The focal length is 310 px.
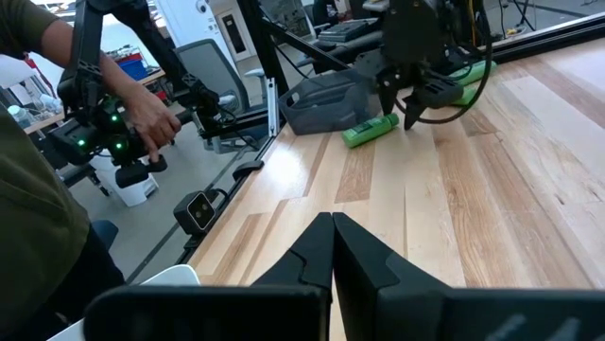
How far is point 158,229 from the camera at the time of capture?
2.313 metres

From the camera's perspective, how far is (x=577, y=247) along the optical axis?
0.789 ft

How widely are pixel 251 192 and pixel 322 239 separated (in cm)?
43.7

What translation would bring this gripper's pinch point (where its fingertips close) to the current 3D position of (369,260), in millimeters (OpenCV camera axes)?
(5, 1, -40)

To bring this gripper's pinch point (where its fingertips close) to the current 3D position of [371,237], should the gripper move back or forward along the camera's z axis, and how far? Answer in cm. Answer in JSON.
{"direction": "back", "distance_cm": 2.7}

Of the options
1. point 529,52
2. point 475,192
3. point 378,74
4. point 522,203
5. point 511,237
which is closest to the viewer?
point 511,237

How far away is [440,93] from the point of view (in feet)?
1.347

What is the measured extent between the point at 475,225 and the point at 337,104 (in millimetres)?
354

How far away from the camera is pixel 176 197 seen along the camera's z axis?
8.928ft

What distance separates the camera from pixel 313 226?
9.1 cm

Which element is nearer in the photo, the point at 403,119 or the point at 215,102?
the point at 403,119

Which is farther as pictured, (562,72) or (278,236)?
(562,72)

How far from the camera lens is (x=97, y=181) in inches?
134.37

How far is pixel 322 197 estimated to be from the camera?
1.392 feet

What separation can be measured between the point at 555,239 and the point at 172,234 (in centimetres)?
225.5

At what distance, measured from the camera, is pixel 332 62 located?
71.7cm

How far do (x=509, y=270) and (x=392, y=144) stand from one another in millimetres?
277

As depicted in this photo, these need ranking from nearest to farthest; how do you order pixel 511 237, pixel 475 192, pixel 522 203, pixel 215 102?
1. pixel 511 237
2. pixel 522 203
3. pixel 475 192
4. pixel 215 102

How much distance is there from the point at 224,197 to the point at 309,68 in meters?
0.438

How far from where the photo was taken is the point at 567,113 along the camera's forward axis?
0.399 meters

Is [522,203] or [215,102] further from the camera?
[215,102]

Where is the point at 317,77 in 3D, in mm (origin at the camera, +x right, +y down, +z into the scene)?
(34, -224, 717)

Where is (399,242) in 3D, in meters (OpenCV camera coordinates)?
(0.097, 0.069, 0.308)

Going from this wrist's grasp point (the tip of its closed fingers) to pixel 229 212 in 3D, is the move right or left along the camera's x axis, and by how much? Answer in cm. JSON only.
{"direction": "left", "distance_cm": 12.4}

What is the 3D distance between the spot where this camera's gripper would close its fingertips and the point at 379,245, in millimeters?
33

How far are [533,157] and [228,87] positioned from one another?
2.077 metres

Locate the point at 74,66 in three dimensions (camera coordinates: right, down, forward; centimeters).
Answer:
(-36.9, -17.2, 49.1)
